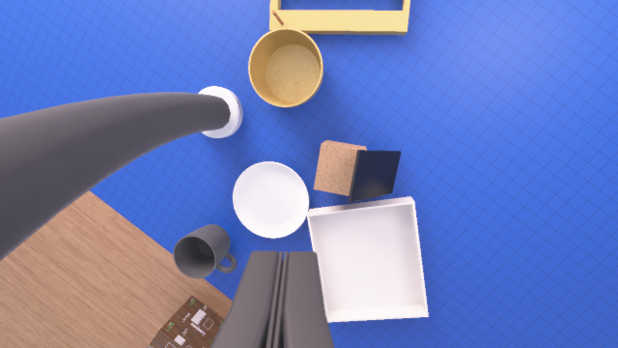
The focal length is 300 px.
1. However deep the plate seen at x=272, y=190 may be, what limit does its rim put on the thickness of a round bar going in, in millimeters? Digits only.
139
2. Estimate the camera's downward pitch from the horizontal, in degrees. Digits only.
77
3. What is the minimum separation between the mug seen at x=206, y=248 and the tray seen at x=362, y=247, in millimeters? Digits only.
147
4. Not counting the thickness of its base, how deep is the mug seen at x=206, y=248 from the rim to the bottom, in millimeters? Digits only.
67
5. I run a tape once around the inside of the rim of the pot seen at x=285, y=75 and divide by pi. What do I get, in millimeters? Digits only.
111
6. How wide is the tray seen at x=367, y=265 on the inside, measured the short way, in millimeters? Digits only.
173
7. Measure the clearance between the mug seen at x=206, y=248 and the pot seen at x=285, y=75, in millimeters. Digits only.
255
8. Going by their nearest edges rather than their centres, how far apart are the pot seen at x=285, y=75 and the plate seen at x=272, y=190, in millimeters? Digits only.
99
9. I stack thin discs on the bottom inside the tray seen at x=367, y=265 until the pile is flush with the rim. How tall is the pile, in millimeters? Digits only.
30
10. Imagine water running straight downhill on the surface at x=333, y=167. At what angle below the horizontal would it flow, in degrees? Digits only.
0
